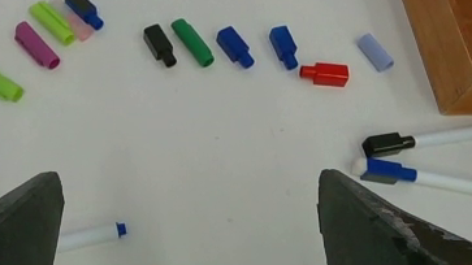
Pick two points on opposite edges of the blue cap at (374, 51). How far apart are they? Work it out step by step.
Actual size ≈ 3.2 cm
Edge pixels: (361, 37), (388, 68)
Size in pixels = √((388 − 361)² + (68 − 37)²) = 41 px
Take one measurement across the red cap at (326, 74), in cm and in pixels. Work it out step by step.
Actual size ≈ 3.5 cm
Edge pixels: (299, 72), (348, 76)
Size in pixels = √((348 − 299)² + (76 − 72)²) = 49 px
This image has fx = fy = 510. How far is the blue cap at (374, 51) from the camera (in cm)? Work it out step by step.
Depth = focal length × actual size ÷ size in pixels = 510 × 3.2 ÷ 41 = 39.8 cm
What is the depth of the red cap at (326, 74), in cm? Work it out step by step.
Depth = focal length × actual size ÷ size in pixels = 510 × 3.5 ÷ 49 = 36.4 cm
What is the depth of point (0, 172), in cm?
31.8
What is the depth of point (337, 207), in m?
0.13
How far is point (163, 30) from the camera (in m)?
0.38
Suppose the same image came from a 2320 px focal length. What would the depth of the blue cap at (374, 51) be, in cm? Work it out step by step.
Depth = focal length × actual size ÷ size in pixels = 2320 × 3.2 ÷ 41 = 181.1 cm
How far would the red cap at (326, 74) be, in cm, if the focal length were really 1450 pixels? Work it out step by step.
Depth = focal length × actual size ÷ size in pixels = 1450 × 3.5 ÷ 49 = 103.6 cm
